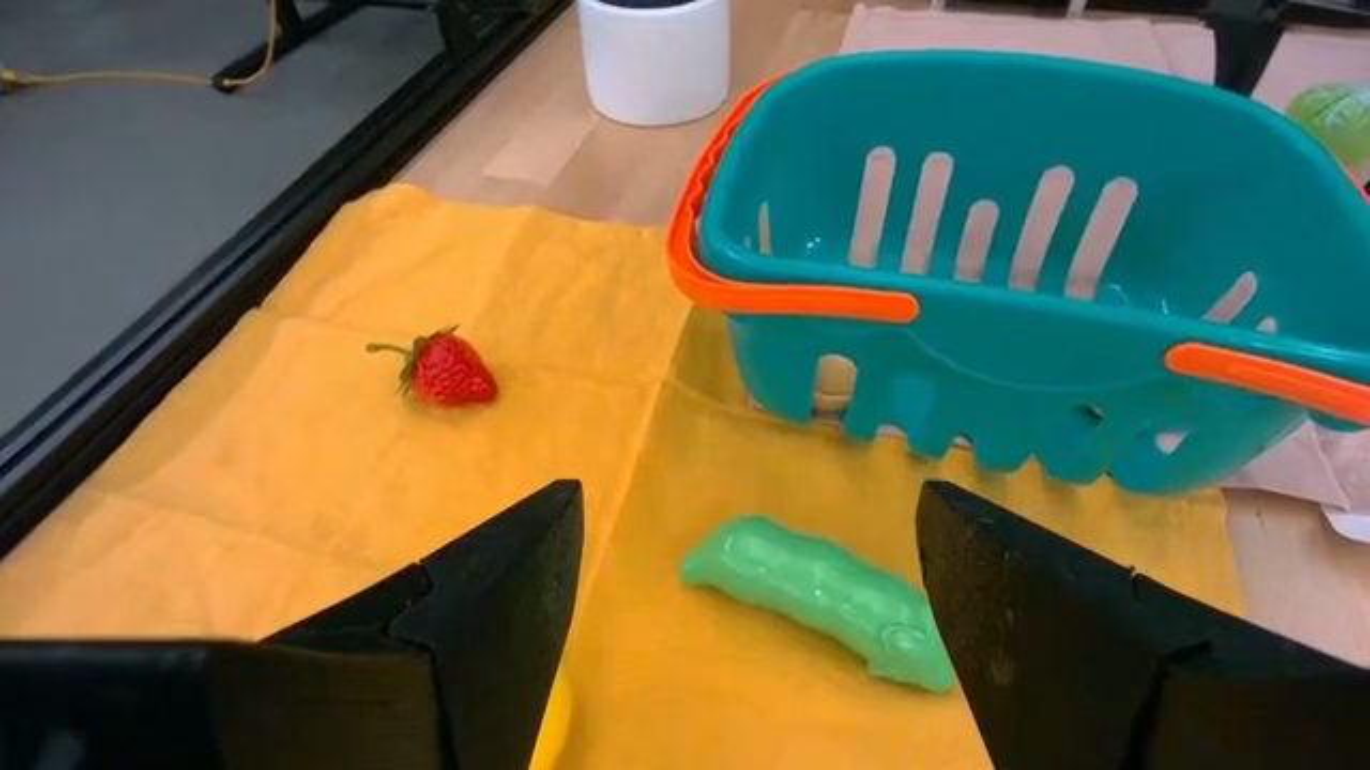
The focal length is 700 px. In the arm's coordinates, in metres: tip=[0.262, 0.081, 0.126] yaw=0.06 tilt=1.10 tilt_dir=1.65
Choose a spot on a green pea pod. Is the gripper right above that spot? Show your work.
Green pea pod: pixel (782, 570)
Spot straight below the gripper: (739, 753)
Error right in the image ≈ 0.016 m
Error up in the image ≈ 0.048 m
Image right, in the arm's axes = (cos(yaw), sin(yaw)) = (cos(0.06), sin(0.06)) = (0.998, 0.060)
Image up, in the arm's axes = (-sin(yaw), cos(yaw)) = (-0.060, 0.998)
Move = error right × image right + error up × image up = 0.016 × (0.998, 0.060) + 0.048 × (-0.060, 0.998) = (0.013, 0.049) m
New position = tip + move = (0.262, 0.081) + (0.013, 0.049) = (0.275, 0.130) m
Distance to move = √(0.013² + 0.049²) = 0.051 m
Lined up (within 0.02 m)? 0.051 ≥ 0.02, so no
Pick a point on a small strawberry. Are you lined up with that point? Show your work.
Small strawberry: pixel (444, 375)
Spot straight below the gripper: (739, 753)
Error right in the image ≈ -0.115 m
Error up in the image ≈ 0.138 m
Image right, in the arm's axes = (cos(yaw), sin(yaw)) = (cos(0.06), sin(0.06)) = (0.998, 0.060)
Image up, in the arm's axes = (-sin(yaw), cos(yaw)) = (-0.060, 0.998)
Move = error right × image right + error up × image up = -0.115 × (0.998, 0.060) + 0.138 × (-0.060, 0.998) = (-0.123, 0.131) m
New position = tip + move = (0.262, 0.081) + (-0.123, 0.131) = (0.139, 0.212) m
Distance to move = √((-0.123)² + 0.131²) = 0.180 m
Lined up (within 0.02 m)? 0.180 ≥ 0.02, so no
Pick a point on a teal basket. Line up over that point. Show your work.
Teal basket: pixel (1058, 234)
Spot straight below the gripper: (739, 753)
Error right in the image ≈ 0.157 m
Error up in the image ≈ 0.212 m
Image right, in the arm's axes = (cos(yaw), sin(yaw)) = (cos(0.06), sin(0.06)) = (0.998, 0.060)
Image up, in the arm's axes = (-sin(yaw), cos(yaw)) = (-0.060, 0.998)
Move = error right × image right + error up × image up = 0.157 × (0.998, 0.060) + 0.212 × (-0.060, 0.998) = (0.144, 0.221) m
New position = tip + move = (0.262, 0.081) + (0.144, 0.221) = (0.406, 0.302) m
Distance to move = √(0.144² + 0.221²) = 0.264 m
Lined up already (within 0.02 m)? 0.264 ≥ 0.02, so no
